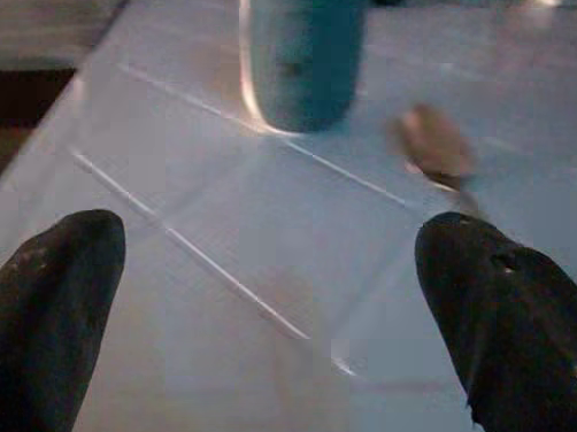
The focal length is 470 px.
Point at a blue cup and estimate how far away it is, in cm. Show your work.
Pixel: (316, 89)
Opposite edges: (248, 46), (360, 51)
Size in the image = √((360 - 248)² + (51 - 46)²) = 112 px
Actual size ≈ 6.9 cm
Depth = focal length · actual size / size in the image = 470 · 6.9 / 112 = 29.0 cm
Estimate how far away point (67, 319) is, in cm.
7.2
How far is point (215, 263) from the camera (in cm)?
23.1
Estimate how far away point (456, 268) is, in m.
0.08
